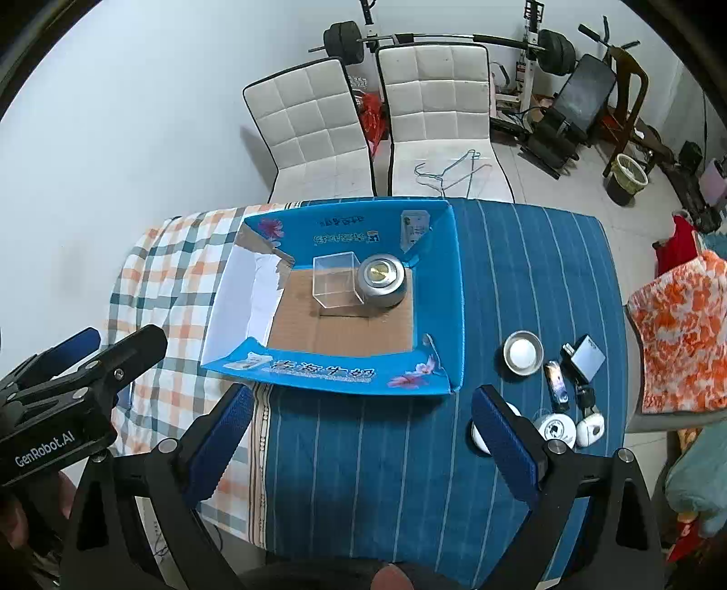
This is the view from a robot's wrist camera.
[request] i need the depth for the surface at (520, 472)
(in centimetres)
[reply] 6.6 cm
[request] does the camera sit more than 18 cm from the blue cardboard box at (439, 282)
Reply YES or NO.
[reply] YES
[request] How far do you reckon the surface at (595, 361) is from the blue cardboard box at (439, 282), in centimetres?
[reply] 27.7 cm
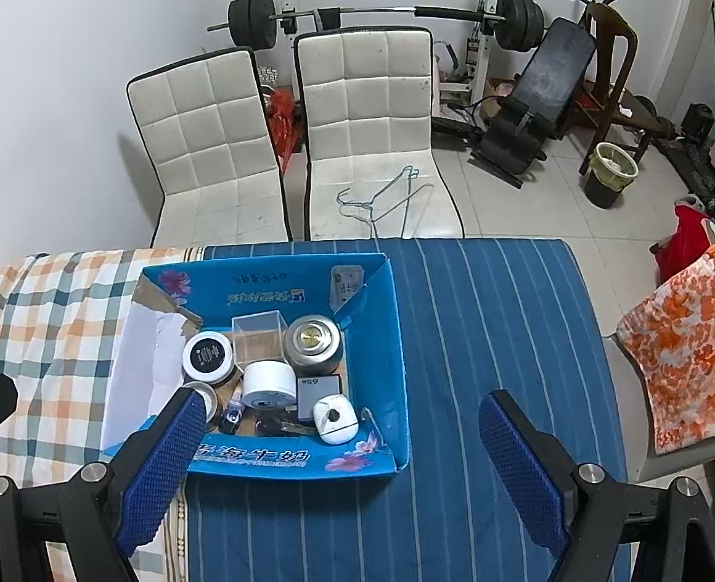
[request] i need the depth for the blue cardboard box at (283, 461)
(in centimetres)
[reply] 37.1 cm
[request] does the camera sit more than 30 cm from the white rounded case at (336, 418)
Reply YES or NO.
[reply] YES
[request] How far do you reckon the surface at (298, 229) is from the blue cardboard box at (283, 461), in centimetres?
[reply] 87.8 cm
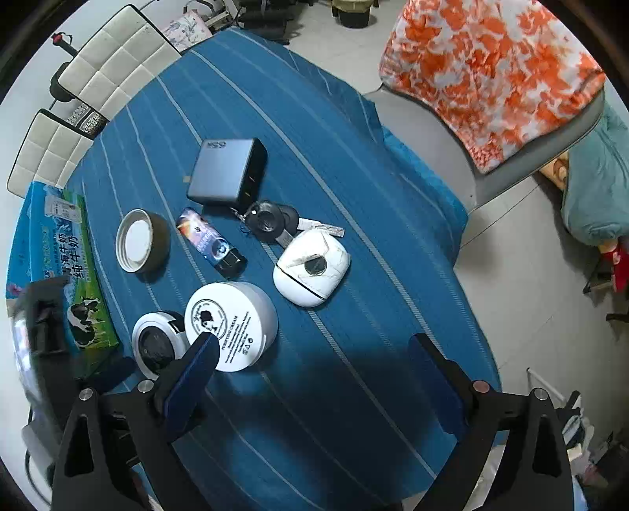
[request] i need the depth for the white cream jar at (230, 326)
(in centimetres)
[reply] 16.0 cm
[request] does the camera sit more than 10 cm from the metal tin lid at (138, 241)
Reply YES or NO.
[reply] YES
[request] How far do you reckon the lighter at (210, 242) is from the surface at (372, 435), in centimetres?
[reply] 22.2 cm
